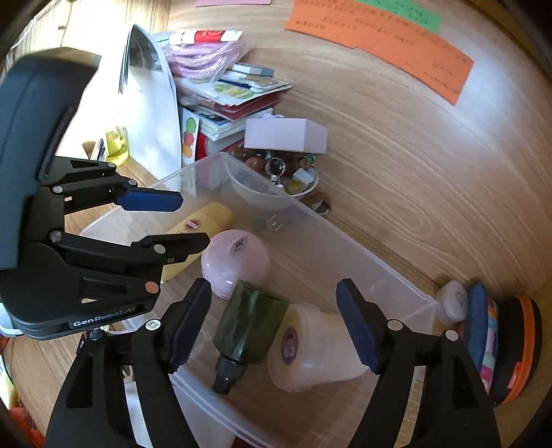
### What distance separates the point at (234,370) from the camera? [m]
0.124

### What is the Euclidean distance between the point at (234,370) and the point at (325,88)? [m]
0.286

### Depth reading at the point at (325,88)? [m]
0.201

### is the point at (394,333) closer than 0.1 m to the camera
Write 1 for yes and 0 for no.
1

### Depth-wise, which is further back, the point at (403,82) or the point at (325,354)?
point at (403,82)

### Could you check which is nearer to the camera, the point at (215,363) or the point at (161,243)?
point at (161,243)

